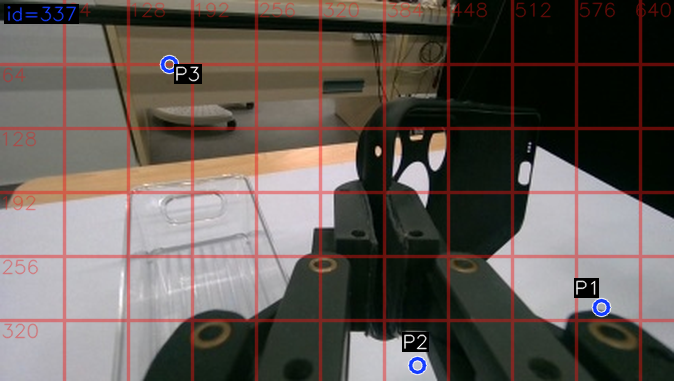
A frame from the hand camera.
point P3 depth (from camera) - 125.6 centimetres.
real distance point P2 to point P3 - 134.1 centimetres.
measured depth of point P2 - 26.6 centimetres.
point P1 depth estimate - 33.6 centimetres.
